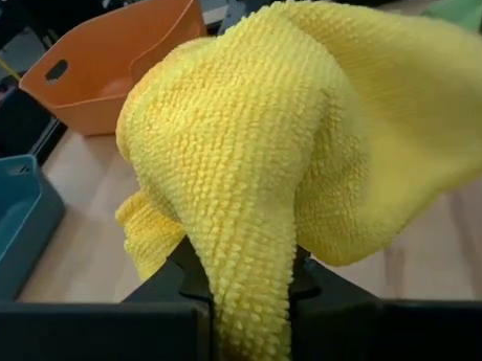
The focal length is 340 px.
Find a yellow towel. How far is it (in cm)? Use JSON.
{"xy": [308, 120], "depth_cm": 7.1}
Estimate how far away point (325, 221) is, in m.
0.09
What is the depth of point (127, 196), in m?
0.42
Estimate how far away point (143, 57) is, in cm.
38.2
